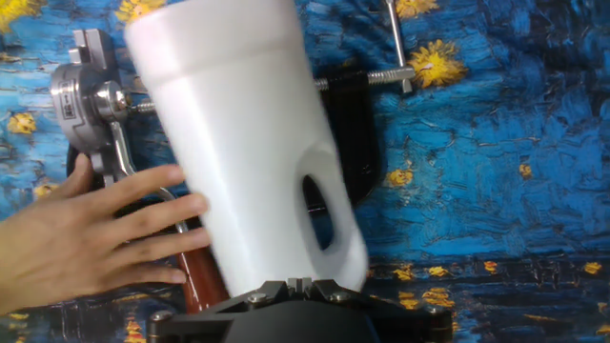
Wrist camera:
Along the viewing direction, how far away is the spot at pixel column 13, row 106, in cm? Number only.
41.3

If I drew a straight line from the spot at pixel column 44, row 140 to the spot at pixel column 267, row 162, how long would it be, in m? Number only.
0.258

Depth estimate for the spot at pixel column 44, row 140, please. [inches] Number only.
16.4

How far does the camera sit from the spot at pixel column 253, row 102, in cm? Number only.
28.1

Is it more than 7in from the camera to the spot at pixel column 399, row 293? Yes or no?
yes

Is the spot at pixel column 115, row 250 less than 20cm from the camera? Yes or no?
no

